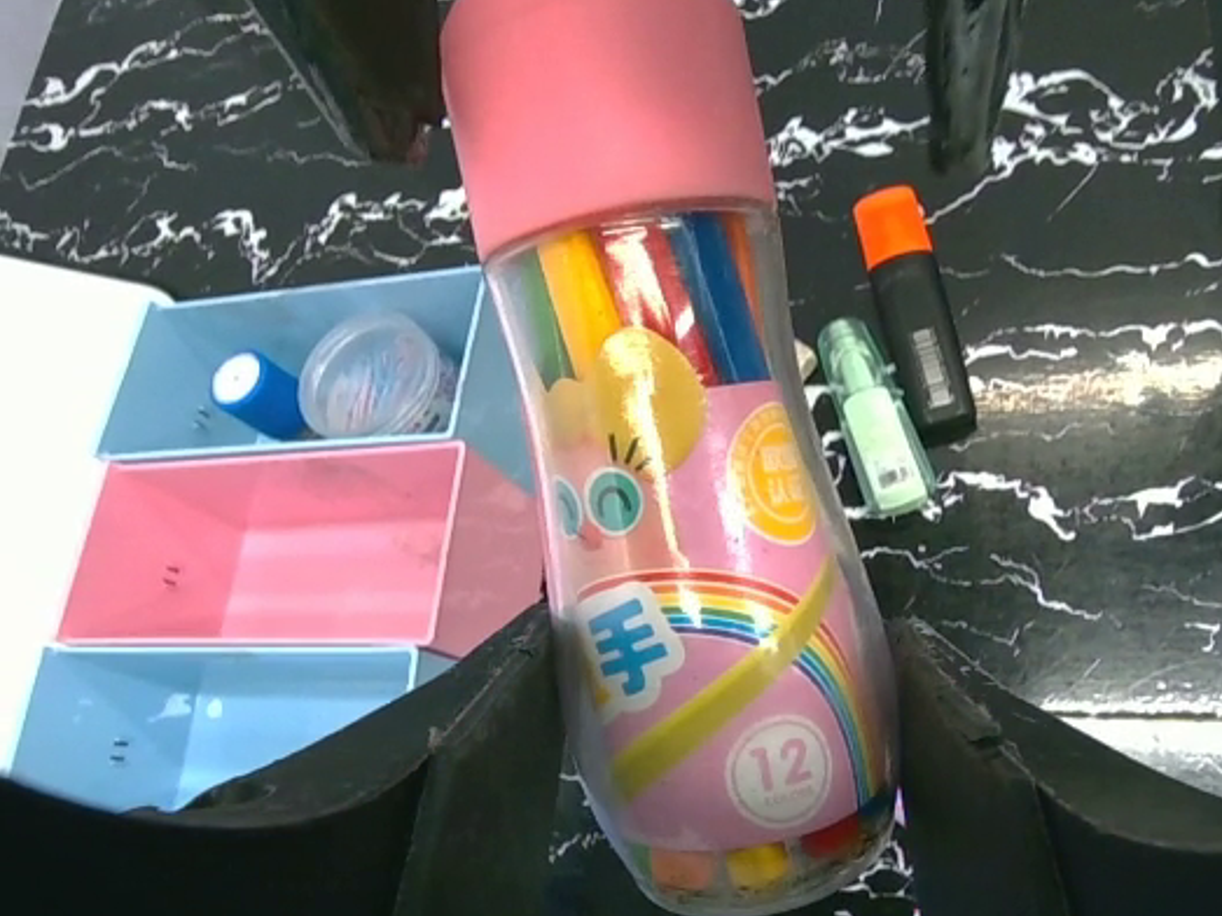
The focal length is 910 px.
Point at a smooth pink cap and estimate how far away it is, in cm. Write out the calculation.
Location: (596, 71)
Edge pixels: (449, 114), (747, 59)
Size in the image = √((747 - 449)² + (114 - 59)²) = 303 px
Real size ≈ 4.0 cm
Depth = focal length × real size / size in the image = 910 × 4.0 / 303 = 12.0 cm
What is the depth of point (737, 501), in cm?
11.8
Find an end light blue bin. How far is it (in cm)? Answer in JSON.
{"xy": [129, 727], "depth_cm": 37.3}
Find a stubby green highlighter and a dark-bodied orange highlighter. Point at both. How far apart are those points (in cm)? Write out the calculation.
Stubby green highlighter: pixel (893, 468), depth ≈ 34.0 cm
Dark-bodied orange highlighter: pixel (919, 335), depth ≈ 35.5 cm
Gap across the image ≈ 5.4 cm
Depth gap = 35.5 - 34.0 = 1.5 cm
Total distance = √(gap across the image² + depth gap²) = √(5.4² + 1.5²) = 5.6 cm
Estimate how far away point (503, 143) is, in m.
0.114
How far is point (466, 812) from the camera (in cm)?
8.8
